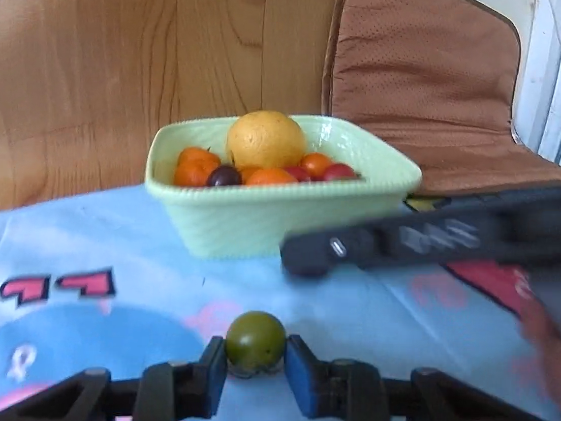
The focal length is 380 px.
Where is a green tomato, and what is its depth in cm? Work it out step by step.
Position in the image: (255, 337)
Opposite edges: (249, 311), (262, 373)
Span in the image = sqrt((262 - 249)^2 + (373 - 311)^2) = 63 px
Actual span ≈ 2.6 cm
Distance = focal length * actual span / span in the image = 380 * 2.6 / 63 = 15.7 cm
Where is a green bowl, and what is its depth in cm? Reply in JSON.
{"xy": [281, 213], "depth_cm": 20.2}
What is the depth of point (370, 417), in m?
0.074
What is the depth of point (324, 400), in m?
0.104
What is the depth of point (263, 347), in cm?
14.4
